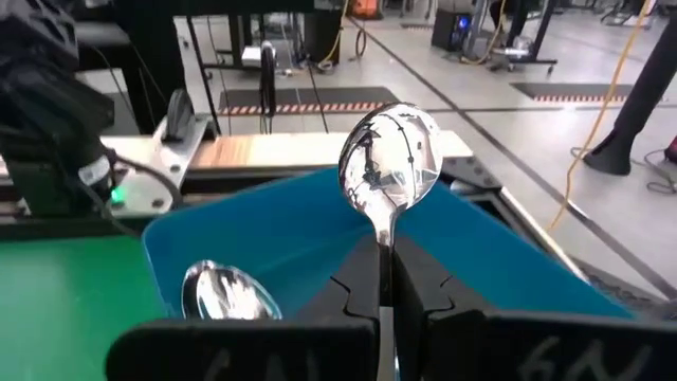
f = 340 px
i need the depth for the shiny metal bowl at 388,169 0.1 metres
Find the depth of the spot at pixel 350,54. 4.0 metres
how far the spot at pixel 487,43 from the shiny metal bowl at 388,169 4.8 metres
